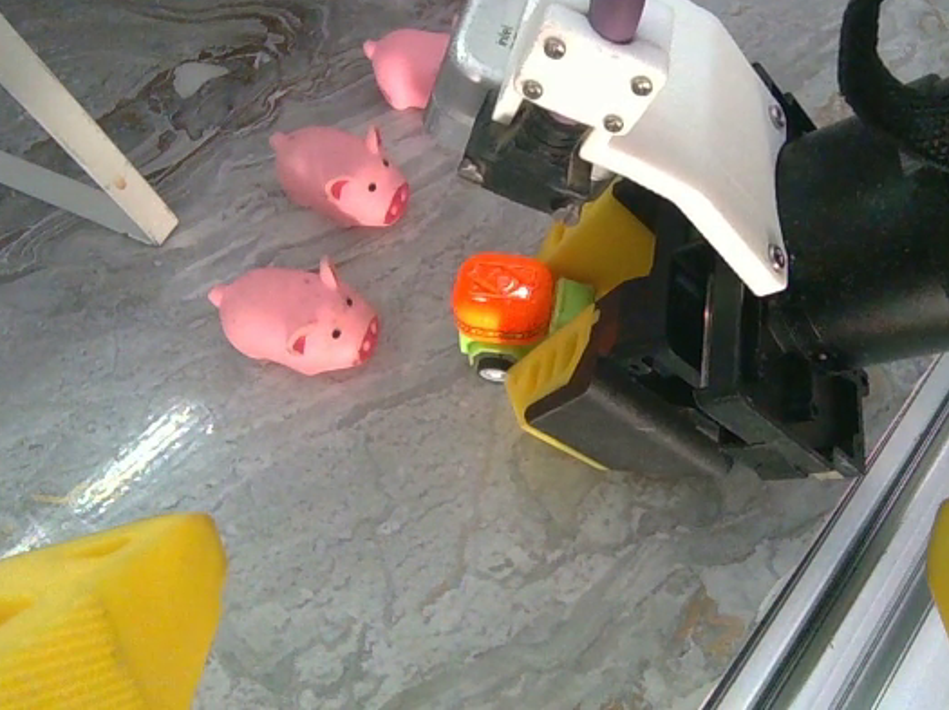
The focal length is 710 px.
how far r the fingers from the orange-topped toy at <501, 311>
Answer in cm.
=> 11.6 centimetres
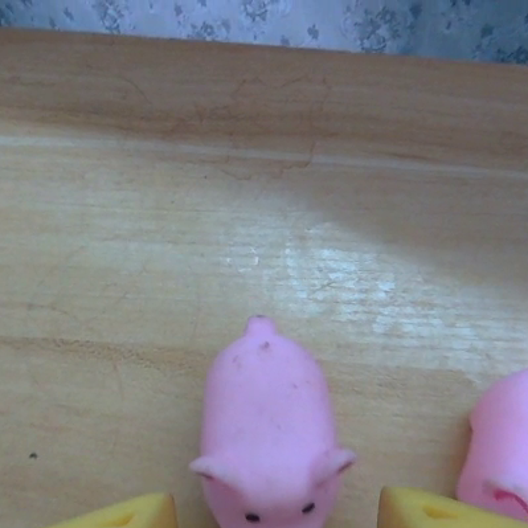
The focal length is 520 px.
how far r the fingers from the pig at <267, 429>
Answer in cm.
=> 1.6 centimetres
